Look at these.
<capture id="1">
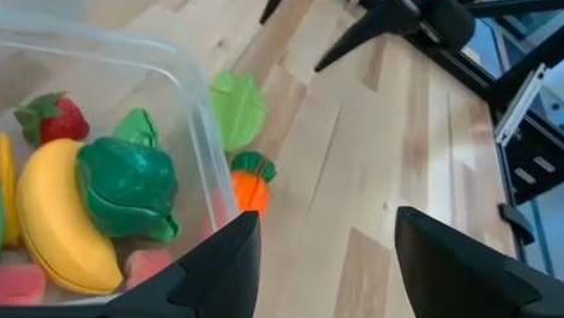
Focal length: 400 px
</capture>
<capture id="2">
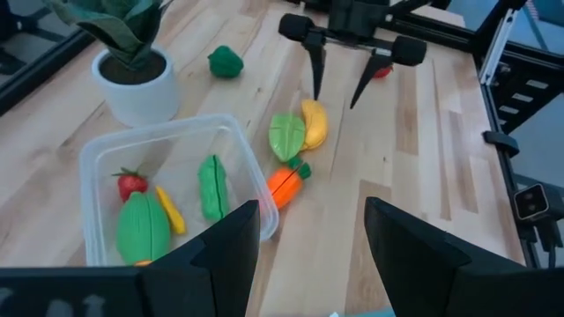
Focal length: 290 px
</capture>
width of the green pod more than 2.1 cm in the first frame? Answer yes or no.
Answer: yes
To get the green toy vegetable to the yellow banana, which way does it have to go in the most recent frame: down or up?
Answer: up
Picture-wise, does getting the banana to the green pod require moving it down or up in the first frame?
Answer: up
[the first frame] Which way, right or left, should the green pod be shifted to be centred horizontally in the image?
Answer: right
